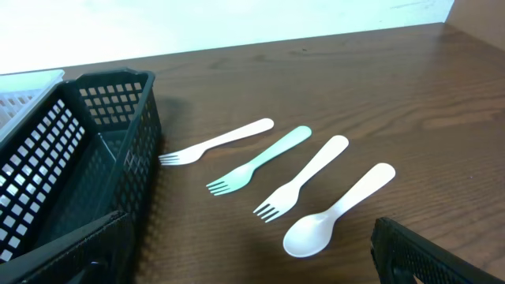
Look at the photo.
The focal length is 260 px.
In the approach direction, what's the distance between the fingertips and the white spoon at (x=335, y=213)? about 13.0 cm
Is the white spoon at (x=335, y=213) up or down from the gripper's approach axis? down
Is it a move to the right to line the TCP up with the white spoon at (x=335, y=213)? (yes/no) yes
